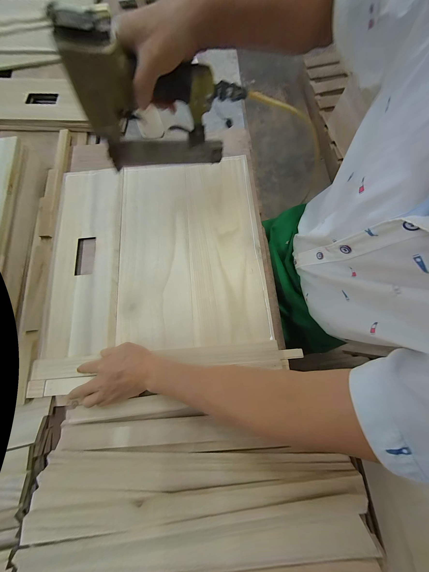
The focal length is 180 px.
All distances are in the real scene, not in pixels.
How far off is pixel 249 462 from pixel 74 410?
0.304 m

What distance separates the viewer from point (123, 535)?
0.710 feet

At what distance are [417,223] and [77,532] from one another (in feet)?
1.557

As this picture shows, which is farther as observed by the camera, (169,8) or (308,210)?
(308,210)

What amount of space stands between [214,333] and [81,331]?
0.264 metres

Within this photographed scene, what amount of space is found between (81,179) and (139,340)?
1.377ft

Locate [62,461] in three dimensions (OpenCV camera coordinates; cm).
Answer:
(-21.3, 24.6, 25.5)

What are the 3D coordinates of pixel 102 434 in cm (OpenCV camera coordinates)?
(-17.5, 23.1, 28.4)

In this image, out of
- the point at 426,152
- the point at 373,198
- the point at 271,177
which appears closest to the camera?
the point at 426,152

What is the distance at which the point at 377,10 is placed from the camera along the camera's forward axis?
18.4 centimetres

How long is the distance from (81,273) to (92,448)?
12.44 inches

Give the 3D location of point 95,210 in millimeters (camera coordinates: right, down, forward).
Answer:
(-278, -175, 424)

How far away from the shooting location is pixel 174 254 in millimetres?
395

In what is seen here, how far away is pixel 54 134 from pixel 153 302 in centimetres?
59.3

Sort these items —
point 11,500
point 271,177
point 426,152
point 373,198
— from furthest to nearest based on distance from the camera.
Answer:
point 271,177
point 11,500
point 373,198
point 426,152

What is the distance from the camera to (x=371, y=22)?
193mm

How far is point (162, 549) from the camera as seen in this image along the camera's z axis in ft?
0.694

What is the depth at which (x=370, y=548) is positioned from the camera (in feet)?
0.628

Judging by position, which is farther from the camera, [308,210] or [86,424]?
[308,210]

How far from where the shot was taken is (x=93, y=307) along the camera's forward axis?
37.6 centimetres

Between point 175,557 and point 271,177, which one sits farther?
point 271,177

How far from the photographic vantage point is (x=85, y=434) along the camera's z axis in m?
0.285

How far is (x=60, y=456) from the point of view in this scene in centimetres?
26.0
